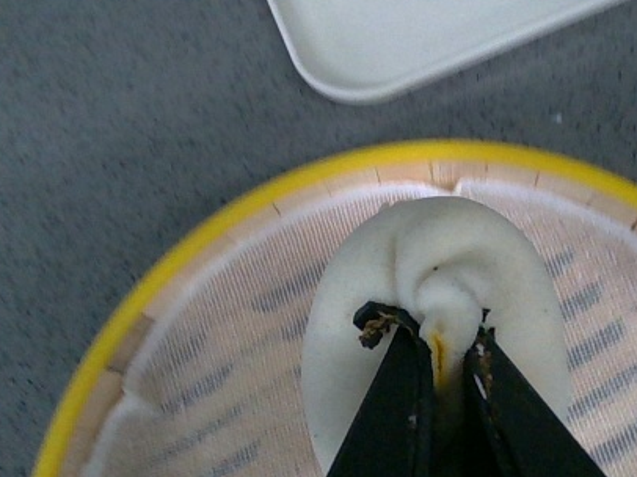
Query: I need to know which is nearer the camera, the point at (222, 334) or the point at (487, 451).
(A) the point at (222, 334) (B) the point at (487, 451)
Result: (B)
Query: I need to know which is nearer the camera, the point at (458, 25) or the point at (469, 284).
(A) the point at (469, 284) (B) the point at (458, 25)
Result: (A)
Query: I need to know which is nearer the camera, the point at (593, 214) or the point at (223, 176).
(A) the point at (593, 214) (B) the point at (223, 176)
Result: (A)
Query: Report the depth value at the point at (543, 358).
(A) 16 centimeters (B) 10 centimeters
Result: (B)
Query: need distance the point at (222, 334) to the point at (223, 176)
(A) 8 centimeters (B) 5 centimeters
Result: (A)
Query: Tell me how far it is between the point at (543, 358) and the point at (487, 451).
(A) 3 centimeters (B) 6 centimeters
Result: (A)
